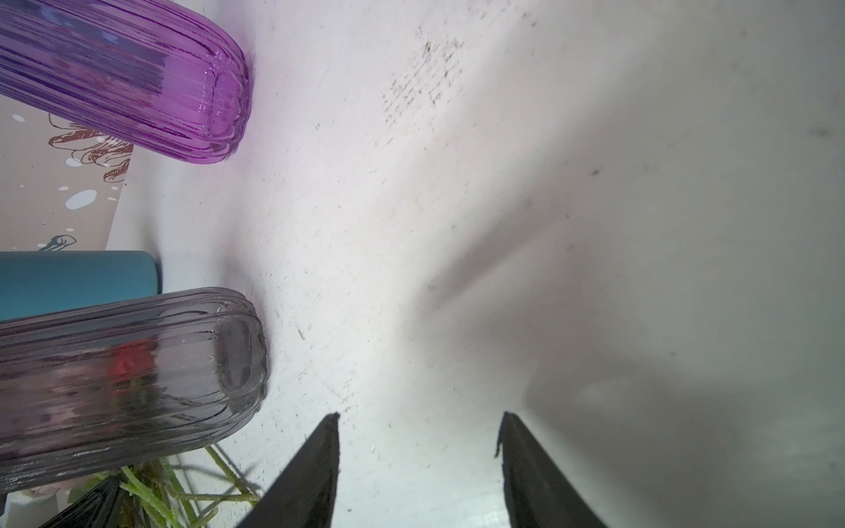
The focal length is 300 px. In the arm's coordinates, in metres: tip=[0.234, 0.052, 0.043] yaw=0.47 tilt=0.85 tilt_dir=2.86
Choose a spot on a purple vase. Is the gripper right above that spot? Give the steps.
Purple vase: pixel (136, 68)
Spot straight below the gripper: (467, 399)
Gap right in the image ≈ -0.201 m
Gap up in the image ≈ 0.177 m
Image right, in the arm's axes = (cos(yaw), sin(yaw)) = (cos(0.47), sin(0.47)) = (0.892, 0.453)
Image up, in the arm's axes = (-sin(yaw), cos(yaw)) = (-0.453, 0.892)
Move = gap right × image right + gap up × image up = -0.201 × (0.892, 0.453) + 0.177 × (-0.453, 0.892) = (-0.259, 0.067) m
New position = tip + move = (0.234, 0.052) + (-0.259, 0.067) = (-0.025, 0.119) m
Length of the move = √((-0.259)² + 0.067²) = 0.268 m
Lined up (within 0.02 m)? 0.268 ≥ 0.02, so no
